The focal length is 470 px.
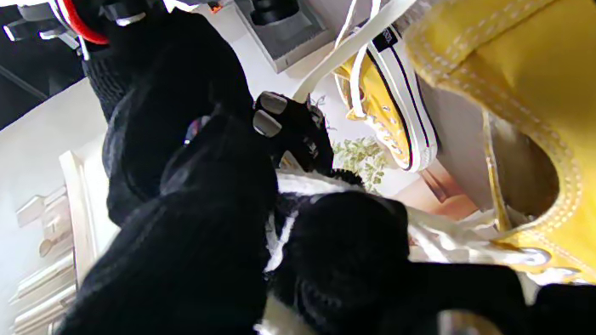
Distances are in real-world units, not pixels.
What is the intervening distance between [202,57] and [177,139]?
37mm

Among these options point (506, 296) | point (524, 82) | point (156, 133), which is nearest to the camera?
point (506, 296)

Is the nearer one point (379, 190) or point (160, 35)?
point (160, 35)

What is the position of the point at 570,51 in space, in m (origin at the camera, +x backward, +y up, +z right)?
(-0.085, 0.023, 0.053)

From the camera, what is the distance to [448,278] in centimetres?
6.5

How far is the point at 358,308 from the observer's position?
6.4 centimetres

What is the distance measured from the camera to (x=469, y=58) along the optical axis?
9.1 centimetres

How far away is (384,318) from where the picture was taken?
0.205 ft

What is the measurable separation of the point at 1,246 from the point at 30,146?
19.5 cm

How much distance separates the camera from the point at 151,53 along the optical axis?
174 millimetres

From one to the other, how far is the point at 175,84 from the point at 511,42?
0.120 meters

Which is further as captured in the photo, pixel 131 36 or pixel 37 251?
pixel 37 251

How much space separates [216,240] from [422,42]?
6.1cm

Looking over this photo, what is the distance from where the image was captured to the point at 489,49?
89 mm

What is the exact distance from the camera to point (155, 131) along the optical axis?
0.534 feet

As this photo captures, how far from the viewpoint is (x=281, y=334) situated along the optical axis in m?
0.067

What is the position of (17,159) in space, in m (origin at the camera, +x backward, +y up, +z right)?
(-0.944, 0.016, -0.523)

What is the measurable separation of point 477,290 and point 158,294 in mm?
43

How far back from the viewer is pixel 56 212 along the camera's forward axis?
0.853 m

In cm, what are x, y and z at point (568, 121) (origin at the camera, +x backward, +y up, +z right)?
(-8.9, 0.9, 5.5)

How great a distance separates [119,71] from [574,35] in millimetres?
146

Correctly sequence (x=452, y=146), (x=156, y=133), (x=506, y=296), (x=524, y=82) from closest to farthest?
(x=506, y=296)
(x=524, y=82)
(x=156, y=133)
(x=452, y=146)
